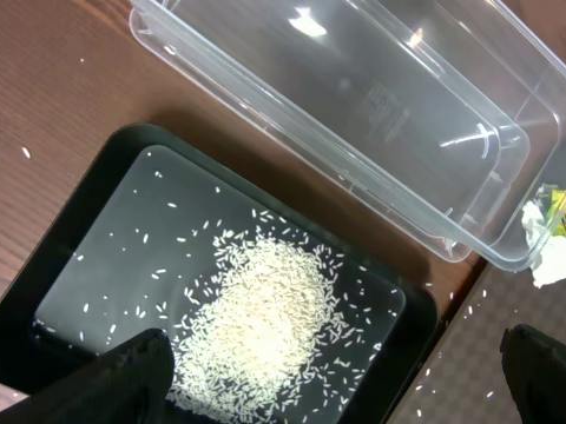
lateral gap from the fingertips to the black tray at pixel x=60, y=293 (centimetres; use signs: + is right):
-19.5
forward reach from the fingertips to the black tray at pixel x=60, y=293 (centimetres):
14.6
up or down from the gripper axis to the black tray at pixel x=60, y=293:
down
